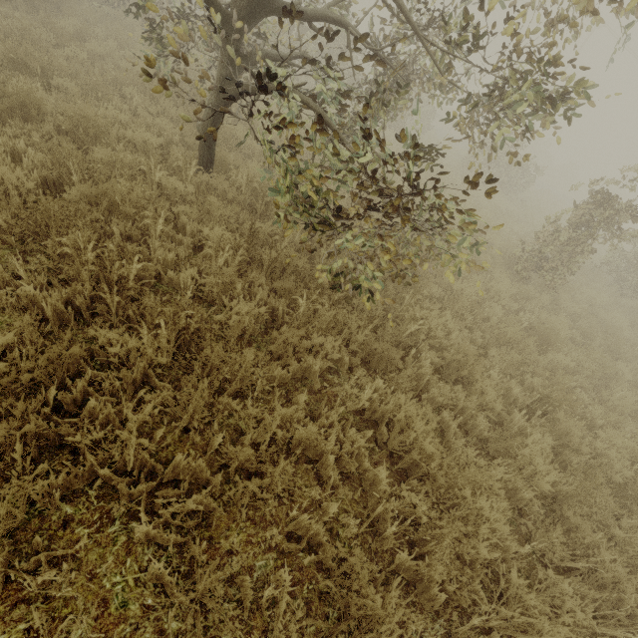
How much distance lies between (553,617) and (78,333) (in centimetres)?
527

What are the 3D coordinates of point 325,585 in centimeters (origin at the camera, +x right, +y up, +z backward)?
(5, -215, -258)

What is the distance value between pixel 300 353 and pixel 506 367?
3.74 meters

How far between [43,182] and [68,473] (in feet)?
13.2

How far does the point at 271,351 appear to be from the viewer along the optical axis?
3.92 m

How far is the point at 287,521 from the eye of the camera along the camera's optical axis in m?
2.79

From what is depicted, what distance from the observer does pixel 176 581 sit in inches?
89.0

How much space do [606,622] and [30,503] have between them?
531 cm

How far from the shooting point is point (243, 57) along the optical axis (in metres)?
4.80

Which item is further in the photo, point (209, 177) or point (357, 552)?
point (209, 177)

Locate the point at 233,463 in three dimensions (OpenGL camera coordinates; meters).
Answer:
(-0.74, -1.25, -2.76)

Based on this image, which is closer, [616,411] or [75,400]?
[75,400]

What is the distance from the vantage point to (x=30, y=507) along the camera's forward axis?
223cm

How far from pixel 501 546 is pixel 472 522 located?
1.75 ft

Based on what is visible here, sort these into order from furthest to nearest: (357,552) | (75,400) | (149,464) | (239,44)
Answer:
1. (239,44)
2. (75,400)
3. (149,464)
4. (357,552)

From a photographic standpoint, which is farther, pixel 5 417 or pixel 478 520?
pixel 478 520

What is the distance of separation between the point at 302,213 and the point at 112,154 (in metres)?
3.05

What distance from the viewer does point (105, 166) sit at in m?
4.76

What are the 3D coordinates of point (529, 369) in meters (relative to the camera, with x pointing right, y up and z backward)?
(3.63, -0.87, -5.49)

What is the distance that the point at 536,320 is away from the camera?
23.6 feet

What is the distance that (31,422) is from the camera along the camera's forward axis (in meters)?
2.25

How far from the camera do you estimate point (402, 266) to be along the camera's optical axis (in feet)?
12.9

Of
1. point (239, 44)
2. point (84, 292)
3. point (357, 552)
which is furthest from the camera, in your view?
point (239, 44)
